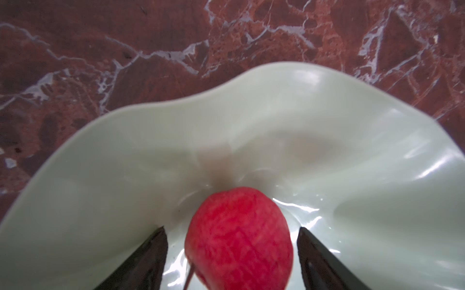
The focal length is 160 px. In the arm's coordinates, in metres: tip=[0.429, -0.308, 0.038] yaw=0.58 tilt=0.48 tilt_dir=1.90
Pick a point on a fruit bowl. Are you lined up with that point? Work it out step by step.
Fruit bowl: pixel (359, 166)
Spot straight below the gripper: (230, 238)
Gap right in the picture ≈ 0.062 m
Gap up in the picture ≈ 0.040 m
Picture right, in the arm's axes = (cos(yaw), sin(yaw)) = (cos(0.58), sin(0.58)) = (0.836, 0.548)
Picture up, in the arm's axes = (-sin(yaw), cos(yaw)) = (-0.548, 0.836)
Move = gap right × picture right + gap up × picture up = 0.062 × (0.836, 0.548) + 0.040 × (-0.548, 0.836) = (0.030, 0.067) m
Goal = tip + move = (0.429, -0.308) + (0.030, 0.067) = (0.459, -0.241) m
Length of the move = √(0.030² + 0.067²) = 0.073 m
Lined up (within 0.02 m)? 0.073 ≥ 0.02, so no
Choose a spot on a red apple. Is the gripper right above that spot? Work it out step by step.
Red apple: pixel (238, 245)
Spot straight below the gripper: (230, 238)
Gap right in the picture ≈ 0.001 m
Gap up in the picture ≈ 0.010 m (as if seen from straight overhead; perspective puts the point's pixel below the landing spot)
Picture right, in the arm's axes = (cos(yaw), sin(yaw)) = (cos(0.58), sin(0.58)) = (0.836, 0.548)
Picture up, in the arm's axes = (-sin(yaw), cos(yaw)) = (-0.548, 0.836)
Move = gap right × picture right + gap up × picture up = 0.001 × (0.836, 0.548) + 0.010 × (-0.548, 0.836) = (-0.005, 0.009) m
Goal = tip + move = (0.429, -0.308) + (-0.005, 0.009) = (0.424, -0.299) m
Length of the move = √((-0.005)² + 0.009²) = 0.010 m
Lined up (within 0.02 m)? 0.010 < 0.02, so yes
